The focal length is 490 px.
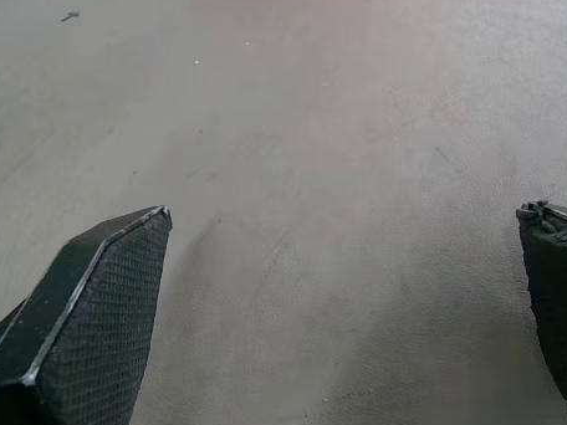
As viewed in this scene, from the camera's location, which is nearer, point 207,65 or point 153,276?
point 153,276

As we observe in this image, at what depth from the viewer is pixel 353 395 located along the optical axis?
0.094 m

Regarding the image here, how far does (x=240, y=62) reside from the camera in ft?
0.539

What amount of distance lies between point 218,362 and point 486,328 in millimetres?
54

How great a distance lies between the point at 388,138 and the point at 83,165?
0.090m

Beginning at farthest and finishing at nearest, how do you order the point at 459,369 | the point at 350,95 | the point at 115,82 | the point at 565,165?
the point at 115,82 > the point at 350,95 > the point at 565,165 > the point at 459,369

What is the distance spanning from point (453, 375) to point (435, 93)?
3.10 inches

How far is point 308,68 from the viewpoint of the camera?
0.506 ft

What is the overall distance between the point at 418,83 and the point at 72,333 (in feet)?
0.373

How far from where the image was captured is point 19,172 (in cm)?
15.3

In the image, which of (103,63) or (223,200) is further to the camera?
(103,63)

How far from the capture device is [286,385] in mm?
96

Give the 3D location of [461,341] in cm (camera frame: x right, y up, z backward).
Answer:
(3.4, -2.5, -9.5)

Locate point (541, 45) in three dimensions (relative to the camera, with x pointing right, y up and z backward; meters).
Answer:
(0.076, 0.049, -0.139)

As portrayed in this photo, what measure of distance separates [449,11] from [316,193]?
0.280 feet

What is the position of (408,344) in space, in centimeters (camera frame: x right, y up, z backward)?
(2.5, -2.6, -9.7)

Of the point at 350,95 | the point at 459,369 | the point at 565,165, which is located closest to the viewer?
the point at 459,369

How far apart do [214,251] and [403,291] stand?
0.148 ft

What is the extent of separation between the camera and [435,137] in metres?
0.126

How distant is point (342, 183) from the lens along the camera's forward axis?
0.404ft

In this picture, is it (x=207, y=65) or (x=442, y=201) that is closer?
(x=442, y=201)

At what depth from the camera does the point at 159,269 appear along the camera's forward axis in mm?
101

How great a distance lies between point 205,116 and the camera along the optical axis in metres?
0.151
